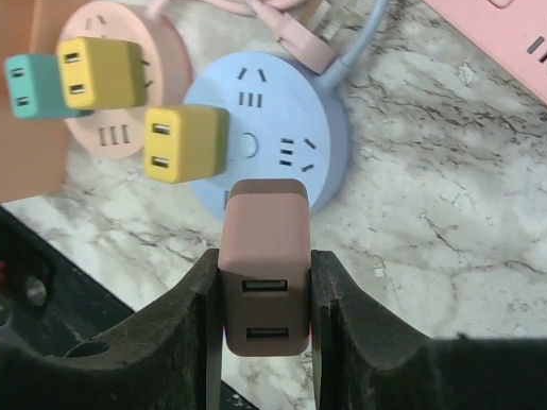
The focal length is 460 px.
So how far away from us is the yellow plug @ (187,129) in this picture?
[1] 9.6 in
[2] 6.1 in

1

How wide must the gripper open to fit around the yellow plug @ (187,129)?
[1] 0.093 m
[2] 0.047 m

2

